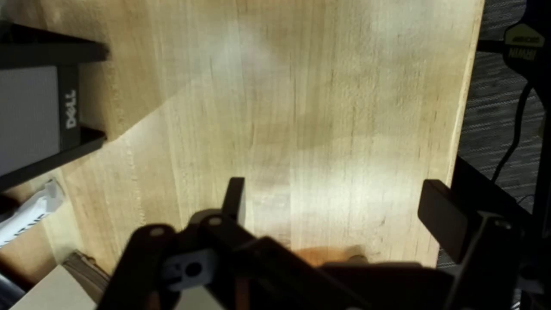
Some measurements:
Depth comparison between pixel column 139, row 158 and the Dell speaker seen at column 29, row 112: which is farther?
Pixel column 139, row 158
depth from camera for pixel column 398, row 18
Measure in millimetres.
174 millimetres
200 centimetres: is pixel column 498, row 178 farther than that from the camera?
No
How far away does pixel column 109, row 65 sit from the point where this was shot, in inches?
7.6 inches
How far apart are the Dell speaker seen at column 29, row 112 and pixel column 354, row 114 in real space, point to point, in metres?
0.167 metres
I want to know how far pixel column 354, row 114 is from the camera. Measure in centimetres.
19.3 centimetres
